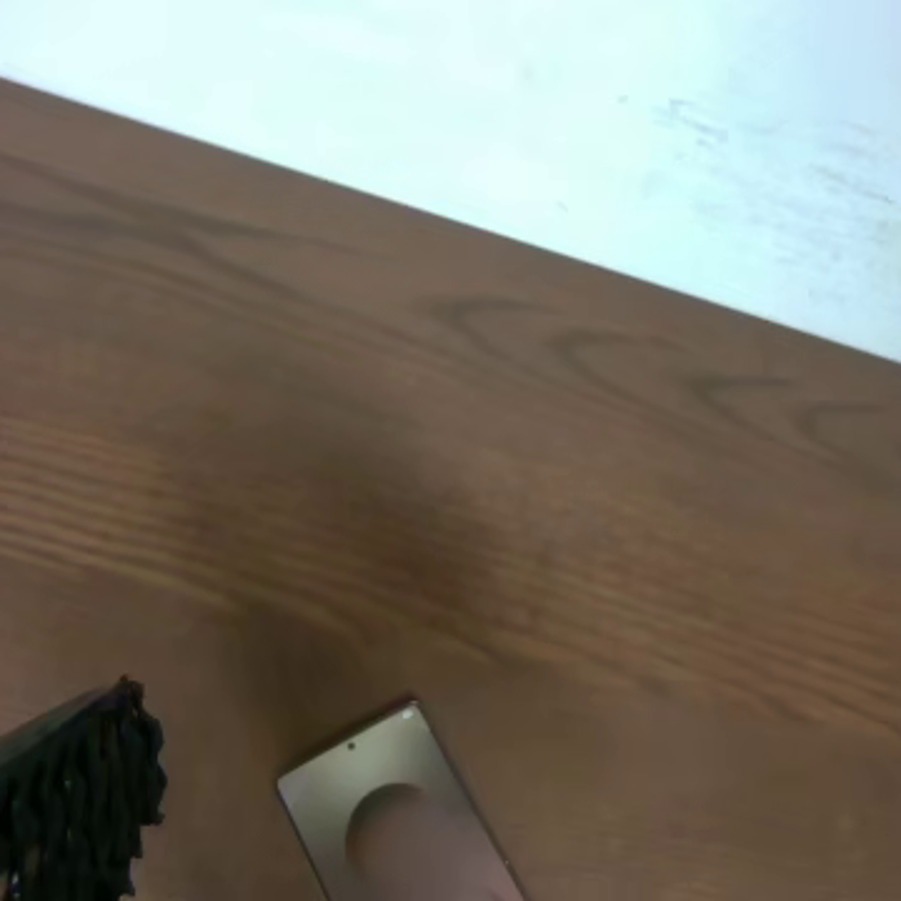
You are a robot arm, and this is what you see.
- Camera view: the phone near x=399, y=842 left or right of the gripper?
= left
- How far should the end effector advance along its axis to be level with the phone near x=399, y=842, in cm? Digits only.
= 18.7
